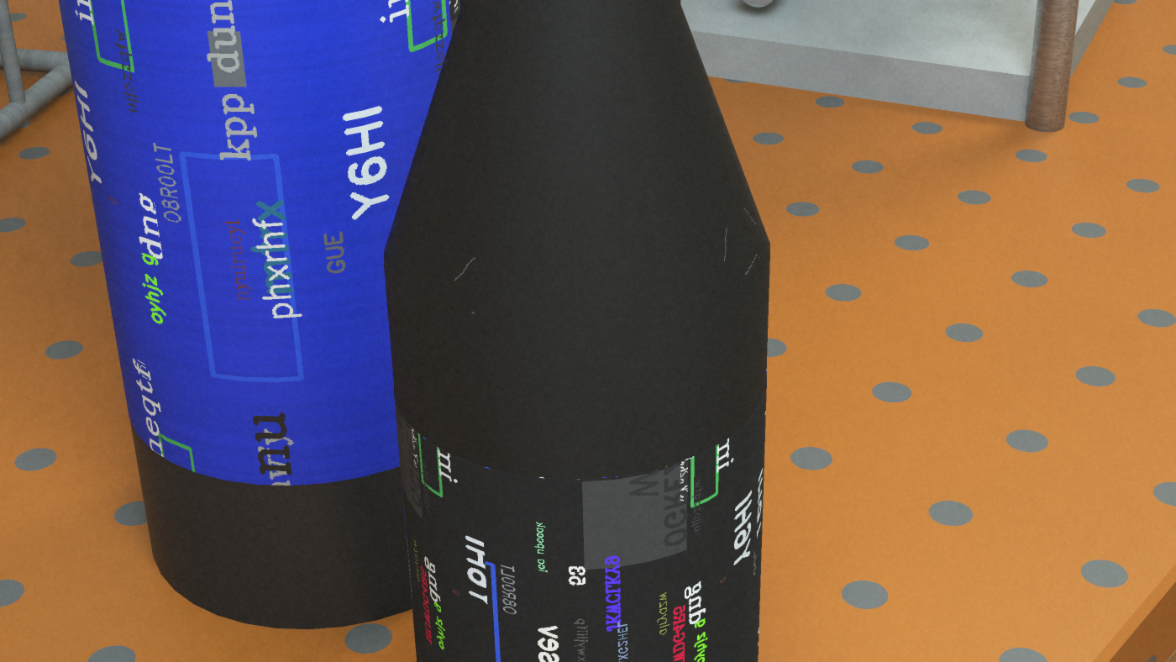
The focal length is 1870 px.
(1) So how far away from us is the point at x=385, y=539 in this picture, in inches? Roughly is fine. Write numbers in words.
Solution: seventeen inches
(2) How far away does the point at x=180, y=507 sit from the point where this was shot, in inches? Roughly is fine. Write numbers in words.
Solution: seventeen inches
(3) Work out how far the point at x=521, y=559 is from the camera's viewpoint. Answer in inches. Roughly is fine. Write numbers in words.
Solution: eleven inches
